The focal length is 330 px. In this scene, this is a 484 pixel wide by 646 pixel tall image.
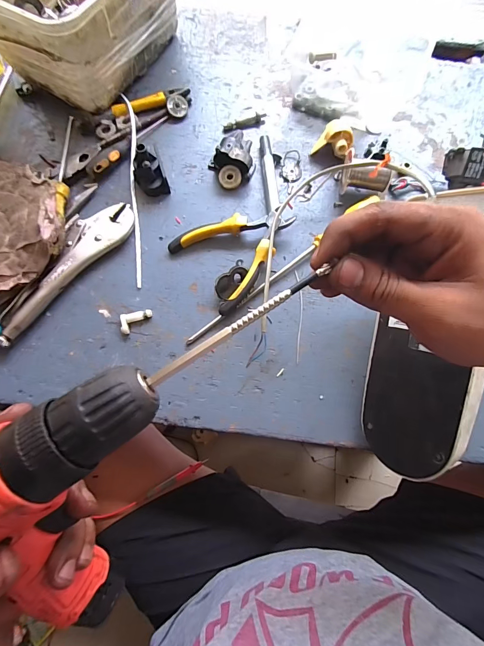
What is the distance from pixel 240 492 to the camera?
1.700 feet

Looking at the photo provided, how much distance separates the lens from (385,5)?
2.021 metres

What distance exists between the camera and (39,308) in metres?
0.403

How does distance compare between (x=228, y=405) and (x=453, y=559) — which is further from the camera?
(x=453, y=559)

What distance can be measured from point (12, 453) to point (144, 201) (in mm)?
368

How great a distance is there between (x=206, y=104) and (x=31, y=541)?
0.547 meters

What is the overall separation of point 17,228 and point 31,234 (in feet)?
0.102

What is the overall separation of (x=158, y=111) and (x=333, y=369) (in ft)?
1.426

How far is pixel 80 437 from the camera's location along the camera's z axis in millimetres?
164

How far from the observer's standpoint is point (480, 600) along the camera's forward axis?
395mm

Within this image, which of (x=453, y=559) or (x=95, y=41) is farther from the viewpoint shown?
(x=453, y=559)

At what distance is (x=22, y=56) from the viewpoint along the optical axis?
0.421 m

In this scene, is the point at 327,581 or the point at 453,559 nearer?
the point at 327,581

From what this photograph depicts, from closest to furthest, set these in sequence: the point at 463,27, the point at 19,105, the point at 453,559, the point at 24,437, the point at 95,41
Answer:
the point at 24,437 < the point at 95,41 < the point at 453,559 < the point at 19,105 < the point at 463,27

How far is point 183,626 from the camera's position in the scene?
40.9 centimetres

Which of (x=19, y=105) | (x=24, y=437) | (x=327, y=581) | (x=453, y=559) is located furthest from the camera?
(x=19, y=105)

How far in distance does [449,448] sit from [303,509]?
1.234 ft

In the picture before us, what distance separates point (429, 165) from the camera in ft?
1.530

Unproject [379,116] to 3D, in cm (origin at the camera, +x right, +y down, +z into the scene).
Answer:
(20.0, -30.0, 48.7)

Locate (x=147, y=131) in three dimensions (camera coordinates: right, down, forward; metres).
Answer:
(-0.134, -0.272, 0.475)

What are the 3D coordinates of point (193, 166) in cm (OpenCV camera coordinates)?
(-6.8, -21.8, 46.7)

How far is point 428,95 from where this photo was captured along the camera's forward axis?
19.65 inches

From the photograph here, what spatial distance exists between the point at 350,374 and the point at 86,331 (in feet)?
1.052
